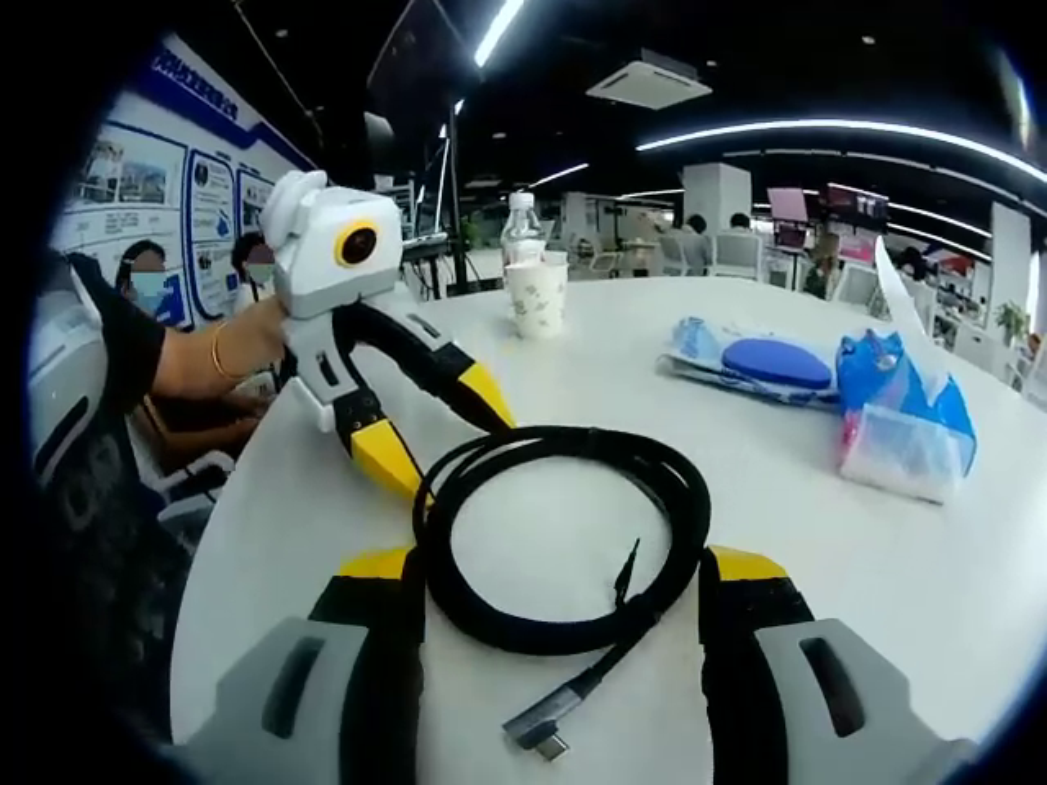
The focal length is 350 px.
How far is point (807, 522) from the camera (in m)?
0.132
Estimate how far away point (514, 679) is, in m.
0.087
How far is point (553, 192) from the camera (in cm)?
460.0
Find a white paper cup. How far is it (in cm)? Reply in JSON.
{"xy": [535, 287], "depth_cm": 36.6}
